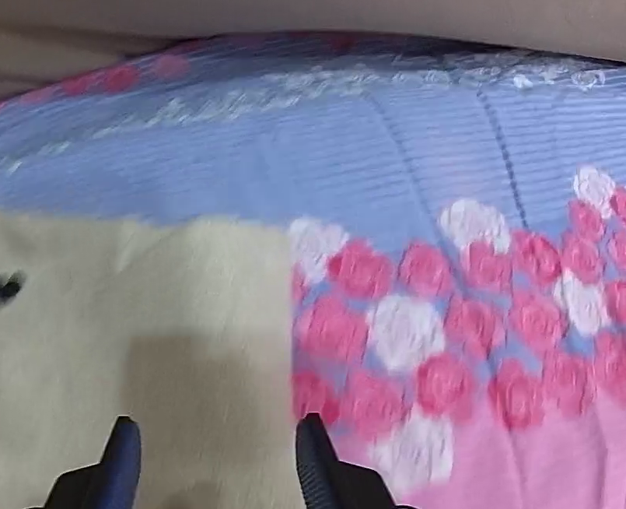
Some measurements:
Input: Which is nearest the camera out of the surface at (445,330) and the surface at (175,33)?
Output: the surface at (445,330)
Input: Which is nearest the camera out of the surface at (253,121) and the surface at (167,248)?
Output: the surface at (167,248)
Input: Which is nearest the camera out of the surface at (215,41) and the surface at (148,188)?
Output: the surface at (148,188)
